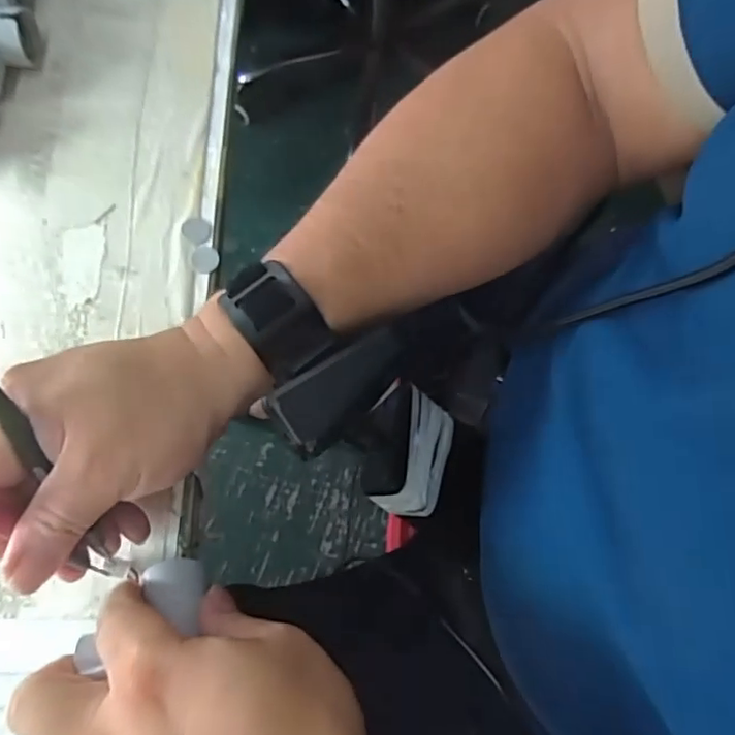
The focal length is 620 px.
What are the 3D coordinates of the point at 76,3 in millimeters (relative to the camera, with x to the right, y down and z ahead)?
(-202, -253, 436)

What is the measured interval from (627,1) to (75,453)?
311 millimetres

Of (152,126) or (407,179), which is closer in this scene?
(407,179)

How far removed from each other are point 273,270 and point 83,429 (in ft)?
0.349

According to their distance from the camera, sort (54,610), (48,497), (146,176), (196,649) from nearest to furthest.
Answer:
1. (196,649)
2. (48,497)
3. (54,610)
4. (146,176)

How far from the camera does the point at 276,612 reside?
0.390 metres

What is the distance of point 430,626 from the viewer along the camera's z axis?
1.270 feet

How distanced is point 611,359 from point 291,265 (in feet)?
0.488

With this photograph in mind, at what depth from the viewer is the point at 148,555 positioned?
0.325 m

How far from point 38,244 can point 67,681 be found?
0.853ft

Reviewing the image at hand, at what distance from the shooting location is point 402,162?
28.5 cm

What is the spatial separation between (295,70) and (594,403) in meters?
1.177

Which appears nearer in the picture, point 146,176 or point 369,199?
point 369,199

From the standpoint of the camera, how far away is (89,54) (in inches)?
16.87

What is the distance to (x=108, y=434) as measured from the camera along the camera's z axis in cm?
25.5

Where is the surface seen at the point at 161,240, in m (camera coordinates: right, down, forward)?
(-0.128, -0.079, 0.388)

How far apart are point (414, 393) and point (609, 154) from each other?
0.168 meters

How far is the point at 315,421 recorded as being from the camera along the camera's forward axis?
0.275m

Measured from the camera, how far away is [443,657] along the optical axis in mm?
372

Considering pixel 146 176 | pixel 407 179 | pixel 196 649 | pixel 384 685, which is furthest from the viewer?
pixel 146 176

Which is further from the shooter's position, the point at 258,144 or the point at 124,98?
the point at 258,144

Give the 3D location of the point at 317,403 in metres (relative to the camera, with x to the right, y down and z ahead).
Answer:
(-0.022, 0.016, 0.279)

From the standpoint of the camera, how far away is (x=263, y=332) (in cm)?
27.9
